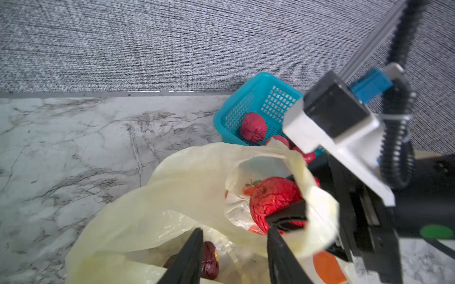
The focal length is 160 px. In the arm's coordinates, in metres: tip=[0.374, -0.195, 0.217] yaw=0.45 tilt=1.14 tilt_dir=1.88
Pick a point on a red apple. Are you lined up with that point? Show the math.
Red apple: pixel (273, 199)
Where the gripper would land if lowered vertically: (195, 259)
Offset right in the picture ≈ 0.051 m
Offset up in the picture ≈ 0.036 m
Picture right, in the arm's axes = (cos(yaw), sin(yaw)) = (cos(0.45), sin(0.45)) = (0.900, 0.435)
Picture up, in the arm's axes = (-sin(yaw), cos(yaw)) = (-0.435, 0.900)
Move = offset right × picture right + offset up × picture up = 0.051 × (0.900, 0.435) + 0.036 × (-0.435, 0.900) = (0.030, 0.055) m
Goal = tip + move = (0.374, -0.195) + (0.030, 0.055) = (0.404, -0.140) m
Distance to move = √(0.030² + 0.055²) = 0.063 m
Lined up (within 0.02 m)? 0.063 ≥ 0.02, so no
